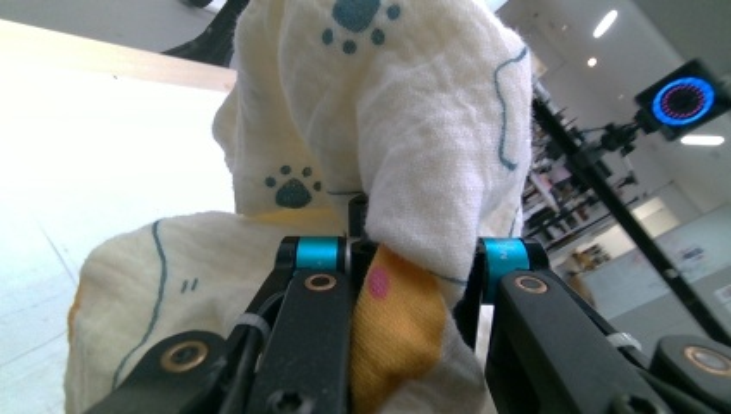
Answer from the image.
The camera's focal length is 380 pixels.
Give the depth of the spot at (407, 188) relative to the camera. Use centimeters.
7.6 centimeters.
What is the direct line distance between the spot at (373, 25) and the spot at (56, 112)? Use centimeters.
34.3 centimeters.
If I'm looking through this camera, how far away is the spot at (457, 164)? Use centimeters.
7.6 centimeters.
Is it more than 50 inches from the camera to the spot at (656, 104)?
No.
